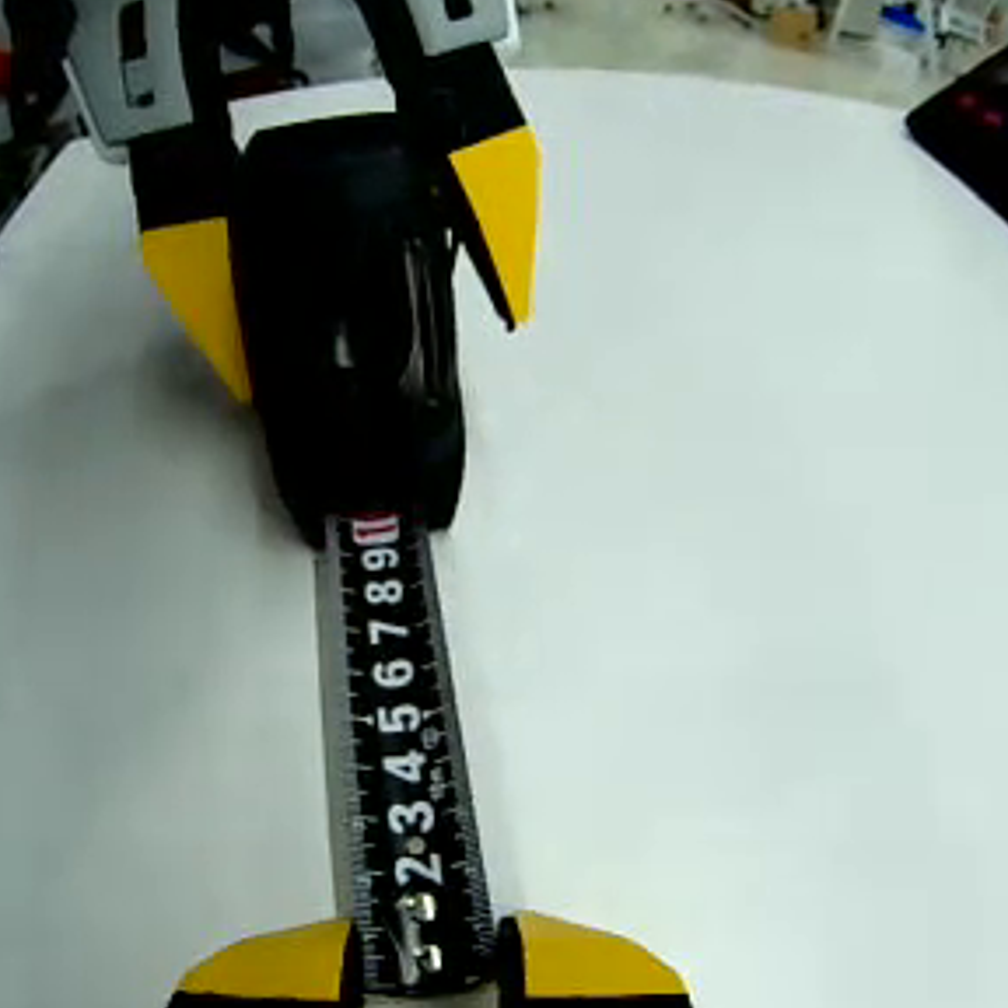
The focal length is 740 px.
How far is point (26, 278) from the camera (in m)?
0.284
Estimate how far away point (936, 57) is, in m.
2.901
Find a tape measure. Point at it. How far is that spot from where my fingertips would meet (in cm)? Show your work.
Where the fingertips would meet: pixel (451, 896), depth ≈ 12.5 cm
Tape measure: pixel (418, 897), depth ≈ 11.5 cm
Forward = object depth − fingertip depth = 11.5 − 12.5 = -1.0 cm
Right of the fingertips ≈ -0.6 cm
Down from the fingertips ≈ -0.5 cm
Straight-line distance = √(forward² + right² + down²) = √((-1.0)² + (-0.6)² + (-0.5)²) = 1.3 cm
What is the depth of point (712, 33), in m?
2.869
